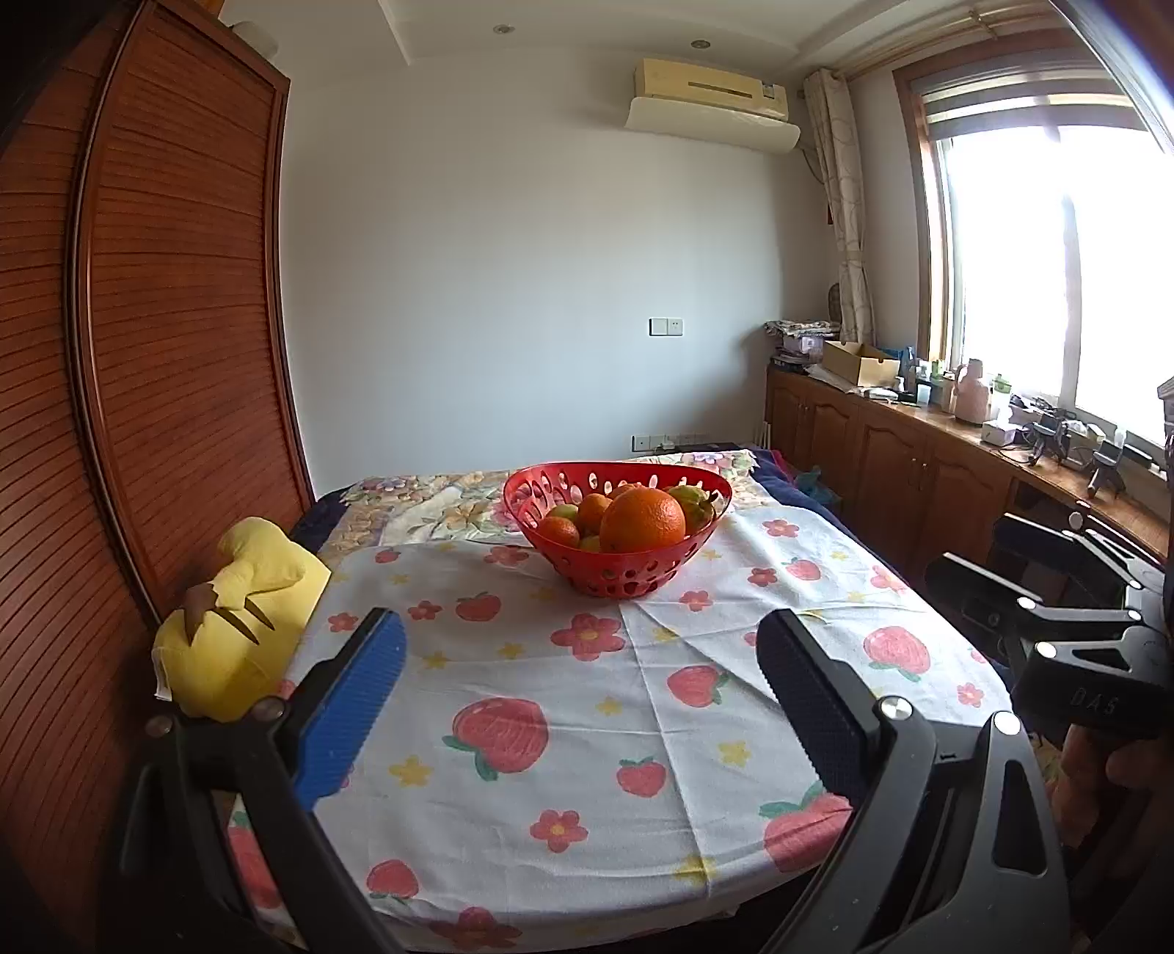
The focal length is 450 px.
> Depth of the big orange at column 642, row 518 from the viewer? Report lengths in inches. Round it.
16 inches.
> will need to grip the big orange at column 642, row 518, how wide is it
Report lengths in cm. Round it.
8 centimeters.
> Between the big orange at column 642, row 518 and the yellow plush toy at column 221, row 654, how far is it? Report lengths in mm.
554 millimeters.
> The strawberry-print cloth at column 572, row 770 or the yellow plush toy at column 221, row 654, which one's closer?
The strawberry-print cloth.
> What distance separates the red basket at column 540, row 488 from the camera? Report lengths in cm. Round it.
55 centimeters.
